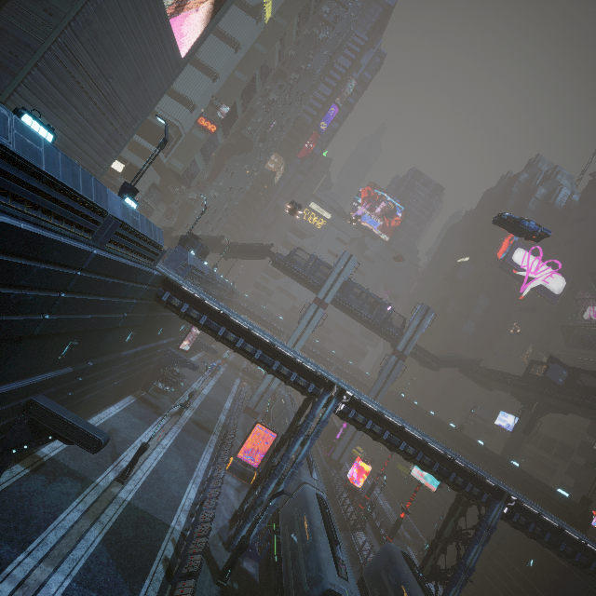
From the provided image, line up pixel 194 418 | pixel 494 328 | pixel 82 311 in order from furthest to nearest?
1. pixel 494 328
2. pixel 194 418
3. pixel 82 311

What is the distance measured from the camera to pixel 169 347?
30781mm

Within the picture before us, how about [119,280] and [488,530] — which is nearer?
[119,280]

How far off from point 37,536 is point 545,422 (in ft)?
209

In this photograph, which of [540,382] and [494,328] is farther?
[494,328]

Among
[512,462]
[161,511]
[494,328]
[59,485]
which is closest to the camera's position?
[59,485]

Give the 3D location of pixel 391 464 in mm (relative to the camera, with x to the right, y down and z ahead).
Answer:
(16390, 29111, 52188)

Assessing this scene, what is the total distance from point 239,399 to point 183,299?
29.7 metres

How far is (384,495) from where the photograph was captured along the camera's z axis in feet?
145

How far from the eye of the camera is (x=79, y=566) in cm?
1275

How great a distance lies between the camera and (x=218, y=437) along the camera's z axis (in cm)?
3061

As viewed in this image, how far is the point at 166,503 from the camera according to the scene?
18672 mm

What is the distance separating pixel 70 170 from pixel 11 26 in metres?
15.0

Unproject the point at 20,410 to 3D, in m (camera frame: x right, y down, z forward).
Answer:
(-11.66, 4.72, 12.55)

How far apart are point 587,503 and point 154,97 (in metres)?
53.8

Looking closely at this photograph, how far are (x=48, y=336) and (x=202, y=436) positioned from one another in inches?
824

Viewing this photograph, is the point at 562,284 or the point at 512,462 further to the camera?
the point at 562,284

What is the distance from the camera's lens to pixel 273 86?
67.1 m

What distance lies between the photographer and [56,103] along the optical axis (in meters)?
18.1

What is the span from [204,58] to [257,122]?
1913cm

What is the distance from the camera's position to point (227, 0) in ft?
84.8

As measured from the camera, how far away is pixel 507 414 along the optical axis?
55375mm

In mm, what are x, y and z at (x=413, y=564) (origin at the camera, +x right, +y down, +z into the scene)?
(7271, 16731, 18688)
